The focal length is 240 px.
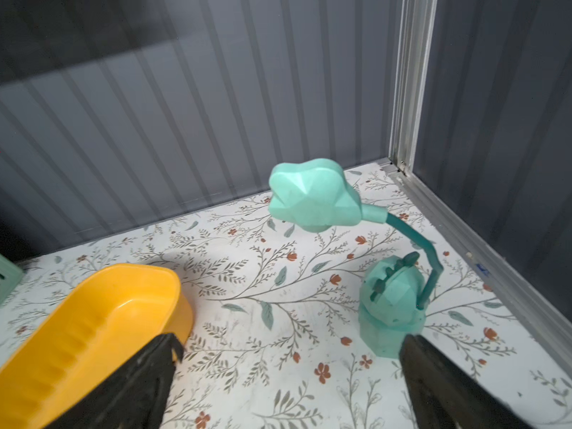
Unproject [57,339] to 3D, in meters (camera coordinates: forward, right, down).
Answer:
(0.306, -0.282, 0.144)

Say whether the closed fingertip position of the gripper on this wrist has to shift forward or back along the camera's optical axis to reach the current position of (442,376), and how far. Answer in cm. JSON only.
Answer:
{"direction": "back", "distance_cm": 1.9}

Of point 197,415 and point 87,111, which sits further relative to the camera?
point 87,111

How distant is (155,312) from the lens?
348 millimetres

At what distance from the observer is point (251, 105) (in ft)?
1.439

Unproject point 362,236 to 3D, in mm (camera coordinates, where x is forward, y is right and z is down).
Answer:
(384, 123, 33)

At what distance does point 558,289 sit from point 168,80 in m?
0.592

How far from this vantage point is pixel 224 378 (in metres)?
0.276

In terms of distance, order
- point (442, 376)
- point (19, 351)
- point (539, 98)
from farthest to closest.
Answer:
point (19, 351) > point (539, 98) > point (442, 376)

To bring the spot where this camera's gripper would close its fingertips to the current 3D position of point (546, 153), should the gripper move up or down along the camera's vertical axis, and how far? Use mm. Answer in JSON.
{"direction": "up", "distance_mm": 110}

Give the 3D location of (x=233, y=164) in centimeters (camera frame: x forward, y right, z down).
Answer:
(49.4, -10.7, -9.7)

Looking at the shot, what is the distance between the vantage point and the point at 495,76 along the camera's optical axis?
0.944ft

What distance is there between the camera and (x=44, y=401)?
289 mm

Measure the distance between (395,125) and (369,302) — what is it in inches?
15.58

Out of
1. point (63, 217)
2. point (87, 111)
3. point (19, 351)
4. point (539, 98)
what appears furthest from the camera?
point (63, 217)

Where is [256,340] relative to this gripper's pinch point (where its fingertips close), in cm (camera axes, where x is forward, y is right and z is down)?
(20.4, -3.8, 9.5)

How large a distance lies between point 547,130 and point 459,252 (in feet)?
0.551

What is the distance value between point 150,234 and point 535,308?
0.611m

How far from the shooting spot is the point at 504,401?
0.219 meters

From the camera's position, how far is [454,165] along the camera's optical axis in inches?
15.20

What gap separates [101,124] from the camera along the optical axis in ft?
1.355

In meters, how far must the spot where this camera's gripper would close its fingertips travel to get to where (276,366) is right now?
0.211

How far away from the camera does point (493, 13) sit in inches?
10.95

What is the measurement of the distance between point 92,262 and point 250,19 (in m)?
0.491

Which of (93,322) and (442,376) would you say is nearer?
(442,376)

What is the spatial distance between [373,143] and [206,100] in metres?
0.347
